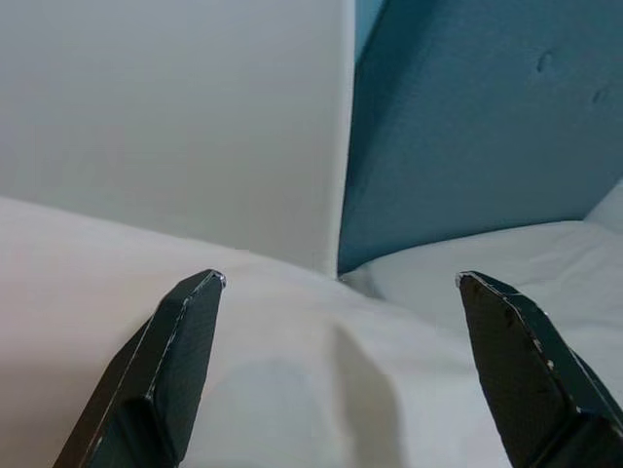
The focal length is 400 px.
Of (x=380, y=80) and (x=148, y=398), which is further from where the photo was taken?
(x=380, y=80)

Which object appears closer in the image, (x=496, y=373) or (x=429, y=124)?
(x=496, y=373)

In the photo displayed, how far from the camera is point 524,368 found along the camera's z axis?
0.258 ft

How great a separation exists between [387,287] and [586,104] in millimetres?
432

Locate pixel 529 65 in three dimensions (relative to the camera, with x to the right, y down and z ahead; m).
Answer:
(0.264, -0.204, 0.491)

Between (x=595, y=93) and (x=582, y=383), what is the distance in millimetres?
721

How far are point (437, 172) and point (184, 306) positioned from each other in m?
0.479

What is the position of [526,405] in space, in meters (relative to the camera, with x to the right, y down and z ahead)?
(0.041, 0.034, 0.078)

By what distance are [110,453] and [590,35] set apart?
26.55 inches

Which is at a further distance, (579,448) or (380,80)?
(380,80)

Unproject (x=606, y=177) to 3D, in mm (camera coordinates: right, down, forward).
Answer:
(655, -119, 891)

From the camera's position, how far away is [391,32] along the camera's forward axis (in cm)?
44.7

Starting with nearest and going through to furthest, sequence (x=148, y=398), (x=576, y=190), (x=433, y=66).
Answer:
1. (x=148, y=398)
2. (x=433, y=66)
3. (x=576, y=190)

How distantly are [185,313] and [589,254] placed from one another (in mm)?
1041

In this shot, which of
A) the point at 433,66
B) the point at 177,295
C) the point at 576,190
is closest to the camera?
the point at 177,295

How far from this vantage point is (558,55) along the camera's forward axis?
509 mm

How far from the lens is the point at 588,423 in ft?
0.213

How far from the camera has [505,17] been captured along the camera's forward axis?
0.426 m

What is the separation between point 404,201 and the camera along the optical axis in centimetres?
51.6

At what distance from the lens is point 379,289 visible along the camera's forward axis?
0.567 metres

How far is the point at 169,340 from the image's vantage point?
0.074 m

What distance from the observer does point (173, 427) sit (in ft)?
0.248

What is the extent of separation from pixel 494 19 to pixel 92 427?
1.612ft
